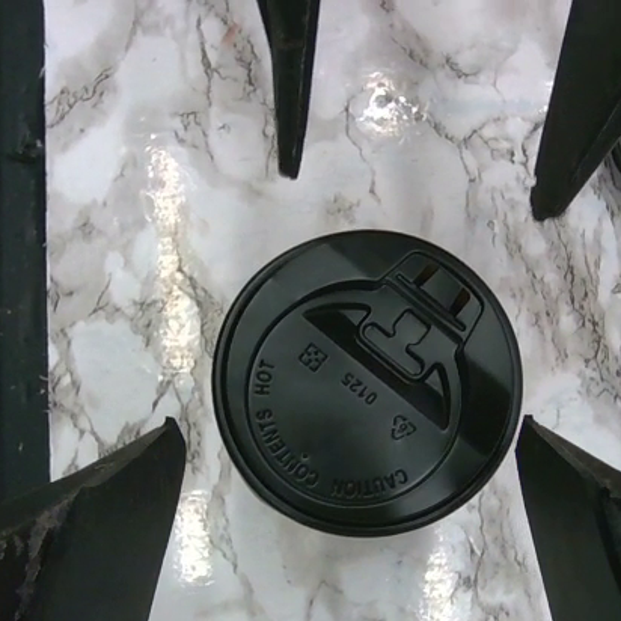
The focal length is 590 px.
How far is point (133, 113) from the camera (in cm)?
28.9
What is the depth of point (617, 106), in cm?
12.7
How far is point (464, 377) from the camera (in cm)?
16.2
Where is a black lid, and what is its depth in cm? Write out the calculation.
Pixel: (370, 370)
Opposite edges: (213, 382), (520, 382)
Span in pixels = 520 - 213 = 307 px
Physical span: about 8.5 cm
Distance = focal length * physical span / span in pixels = 590 * 8.5 / 307 = 16.3 cm
